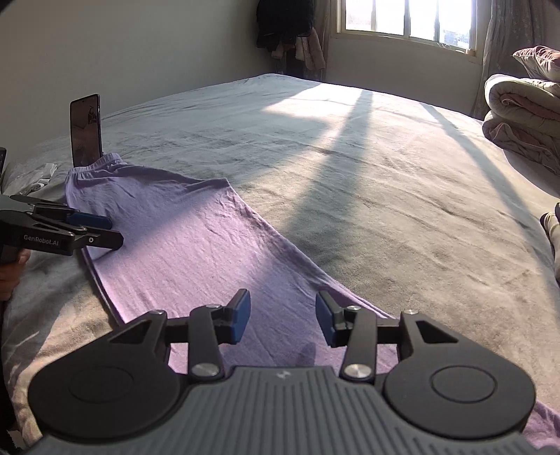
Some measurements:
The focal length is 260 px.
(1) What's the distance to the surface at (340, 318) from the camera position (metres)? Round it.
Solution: Estimated at 0.10 m.
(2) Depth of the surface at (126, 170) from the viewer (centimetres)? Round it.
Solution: Looks like 37 cm.
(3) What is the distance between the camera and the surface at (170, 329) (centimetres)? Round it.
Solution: Close to 8 cm.
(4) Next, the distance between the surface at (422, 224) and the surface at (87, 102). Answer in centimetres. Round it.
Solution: It's about 61 cm.
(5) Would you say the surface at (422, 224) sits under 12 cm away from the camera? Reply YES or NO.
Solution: NO
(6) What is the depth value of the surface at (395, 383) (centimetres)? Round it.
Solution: Approximately 5 cm.
